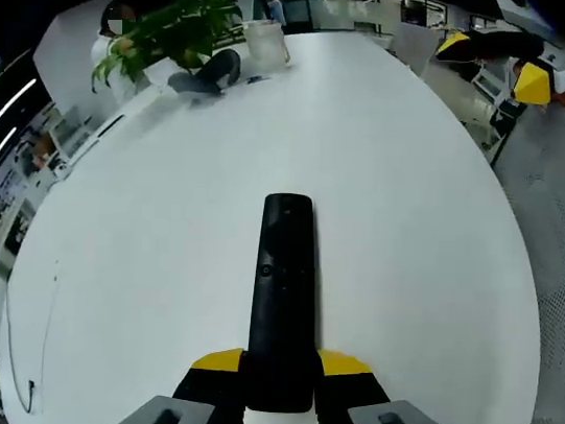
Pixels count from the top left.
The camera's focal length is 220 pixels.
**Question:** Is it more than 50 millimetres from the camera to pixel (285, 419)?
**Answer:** yep

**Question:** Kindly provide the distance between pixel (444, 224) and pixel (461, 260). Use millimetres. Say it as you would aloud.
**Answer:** thirty-seven millimetres

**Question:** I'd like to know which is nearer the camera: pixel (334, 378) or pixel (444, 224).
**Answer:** pixel (334, 378)

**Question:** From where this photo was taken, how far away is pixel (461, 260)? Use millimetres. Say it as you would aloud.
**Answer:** one hundred thirty-five millimetres

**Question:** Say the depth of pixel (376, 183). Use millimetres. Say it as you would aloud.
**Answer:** one hundred ninety-six millimetres

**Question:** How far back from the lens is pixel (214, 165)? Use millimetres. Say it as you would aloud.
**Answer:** two hundred fifty-two millimetres

